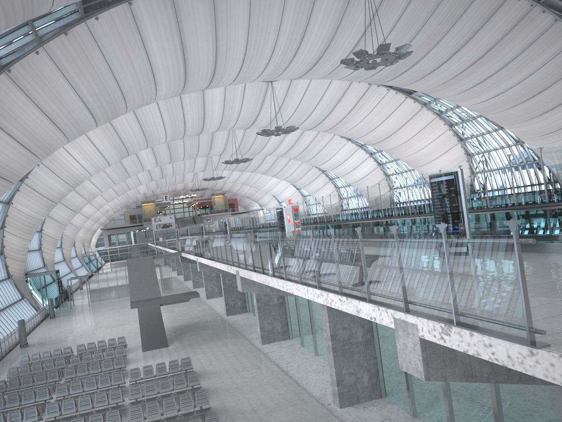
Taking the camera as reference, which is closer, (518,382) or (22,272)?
(518,382)

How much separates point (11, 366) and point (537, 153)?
1128 inches

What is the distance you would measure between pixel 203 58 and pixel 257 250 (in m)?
20.5

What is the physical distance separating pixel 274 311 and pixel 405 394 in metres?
11.6

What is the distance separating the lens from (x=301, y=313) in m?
23.8

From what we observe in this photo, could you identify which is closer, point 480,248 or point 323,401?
point 480,248

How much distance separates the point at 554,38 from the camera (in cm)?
3384

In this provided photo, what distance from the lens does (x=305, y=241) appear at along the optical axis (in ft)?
29.5

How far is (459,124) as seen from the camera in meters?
52.1

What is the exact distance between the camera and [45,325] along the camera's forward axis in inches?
1631

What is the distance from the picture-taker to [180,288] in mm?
55624

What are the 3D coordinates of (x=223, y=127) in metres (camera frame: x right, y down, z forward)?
(-6.16, -8.93, 52.26)

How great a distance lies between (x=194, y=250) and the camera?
84.7ft

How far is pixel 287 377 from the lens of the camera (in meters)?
19.5

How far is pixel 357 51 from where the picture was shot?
25.2 m

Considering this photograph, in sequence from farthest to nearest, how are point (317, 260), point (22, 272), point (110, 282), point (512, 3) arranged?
1. point (110, 282)
2. point (22, 272)
3. point (512, 3)
4. point (317, 260)

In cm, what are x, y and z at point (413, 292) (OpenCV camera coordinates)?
(155, 95, 568)

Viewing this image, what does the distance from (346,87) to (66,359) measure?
35097 millimetres

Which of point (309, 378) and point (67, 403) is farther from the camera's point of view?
point (309, 378)

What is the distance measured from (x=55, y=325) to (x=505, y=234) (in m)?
43.0

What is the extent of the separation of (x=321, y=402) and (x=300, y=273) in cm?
902

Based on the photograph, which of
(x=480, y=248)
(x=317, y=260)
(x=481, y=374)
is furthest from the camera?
(x=317, y=260)

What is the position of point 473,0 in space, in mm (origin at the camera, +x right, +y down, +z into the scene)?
(12180, -13288, 30728)
